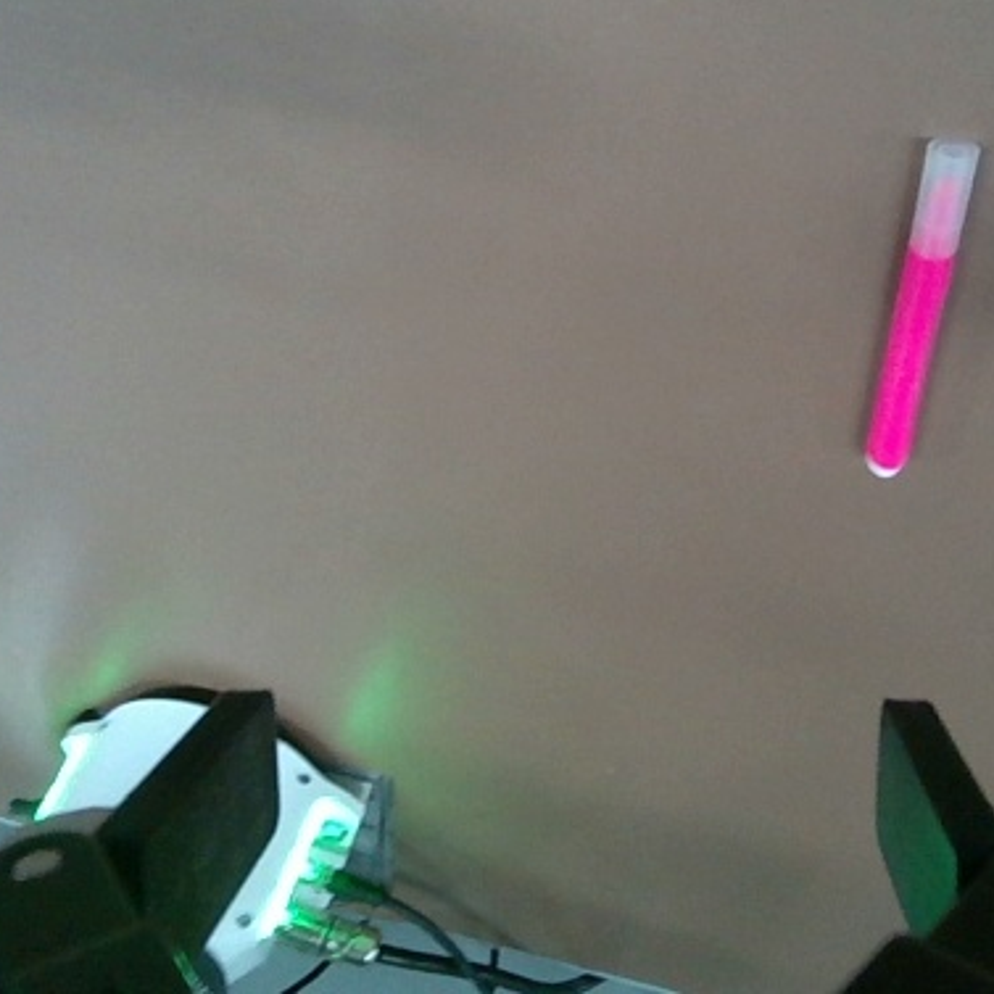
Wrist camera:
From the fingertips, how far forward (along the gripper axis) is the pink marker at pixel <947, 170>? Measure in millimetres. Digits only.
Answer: 160
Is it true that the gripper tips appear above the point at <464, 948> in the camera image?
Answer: yes
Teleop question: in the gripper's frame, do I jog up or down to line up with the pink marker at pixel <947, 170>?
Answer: up
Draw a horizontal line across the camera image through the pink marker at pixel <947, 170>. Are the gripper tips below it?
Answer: yes
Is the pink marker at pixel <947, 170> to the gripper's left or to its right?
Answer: right
